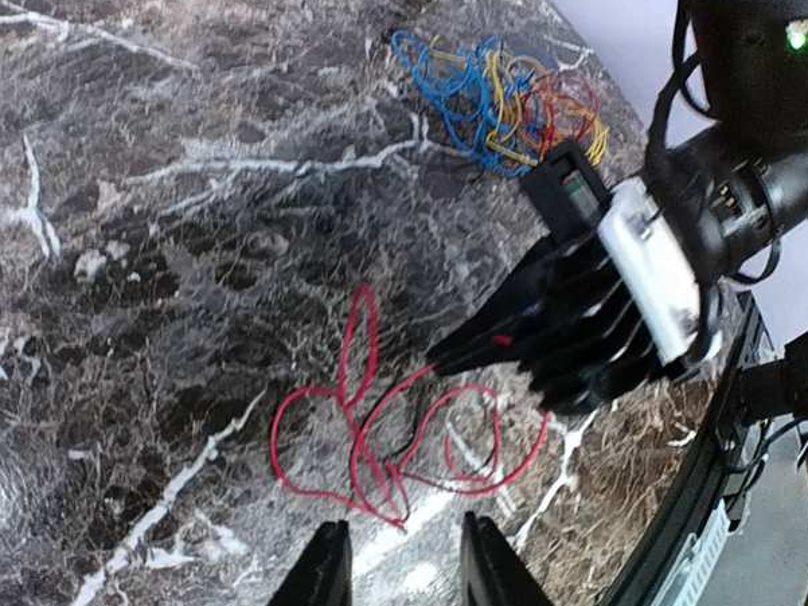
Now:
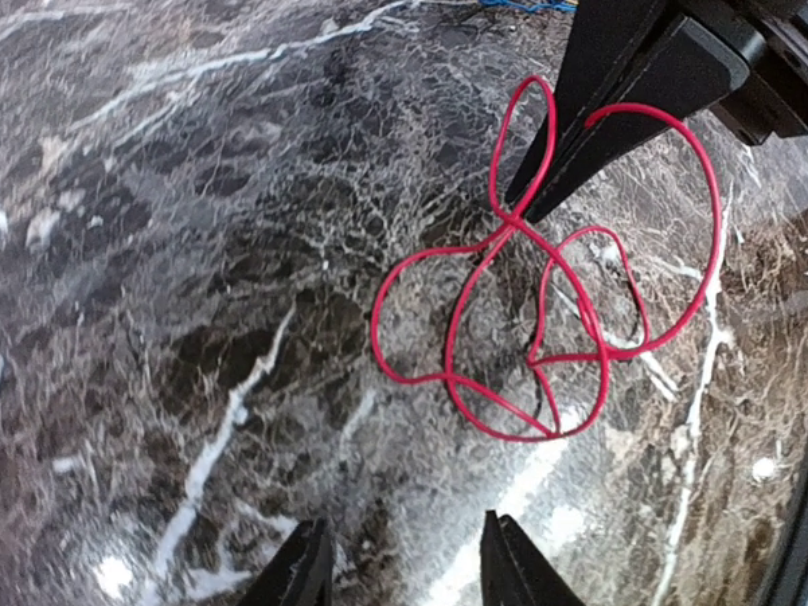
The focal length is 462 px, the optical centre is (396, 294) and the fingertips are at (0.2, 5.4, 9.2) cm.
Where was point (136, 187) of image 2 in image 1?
[171, 259]
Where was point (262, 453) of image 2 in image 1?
[221, 482]
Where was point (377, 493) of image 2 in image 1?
[288, 527]
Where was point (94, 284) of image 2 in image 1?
[125, 328]
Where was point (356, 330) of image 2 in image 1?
[302, 417]
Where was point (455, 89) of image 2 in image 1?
[426, 241]
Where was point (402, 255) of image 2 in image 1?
[347, 372]
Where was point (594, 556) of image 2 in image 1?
out of view
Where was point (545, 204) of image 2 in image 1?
[449, 370]
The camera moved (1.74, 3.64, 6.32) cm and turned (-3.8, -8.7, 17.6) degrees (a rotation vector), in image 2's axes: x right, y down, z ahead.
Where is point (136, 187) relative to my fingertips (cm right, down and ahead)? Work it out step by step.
Match in image 1: (171, 259)
Lens distortion: too large to triangulate
Depth ≈ 14.3 cm
Right of the camera ≈ -9.2 cm
Down from the camera ≈ -3.8 cm
From the fingertips = (right, down, depth) − fingertips = (-9.2, -3.8, 14.3) − (0.2, 5.4, 9.2) = (-9.4, -9.2, 5.1) cm
If I closed now, would that point be between the fingertips? no
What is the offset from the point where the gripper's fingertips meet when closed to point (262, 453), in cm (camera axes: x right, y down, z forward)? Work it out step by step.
Match in image 1: (221, 482)
Lens distortion: large, but it has little effect on this depth
Corrected for the turn = (221, 482) rotated by (3.8, 8.7, -17.6) degrees = (355, 473)
Shift in x = 355 − 262 = 93 px
Pixels from centre = 355 − 396 = -41 px
Depth = (focal length × move right − pixels from centre × move ahead) ÷ shift = (462 × 1.74 − (-41) × 6.32) ÷ 93 = (803.88 − (-259.12)) ÷ 93 = 1063 ÷ 93 = 11.4 cm
Right of the camera ≈ -3.5 cm
Down from the camera ≈ 4.2 cm
From the fingertips = (right, down, depth) − fingertips = (-3.5, 4.2, 11.4) − (0.2, 5.4, 9.2) = (-3.7, -1.2, 2.2) cm
If I closed now, would that point be between the fingertips? no
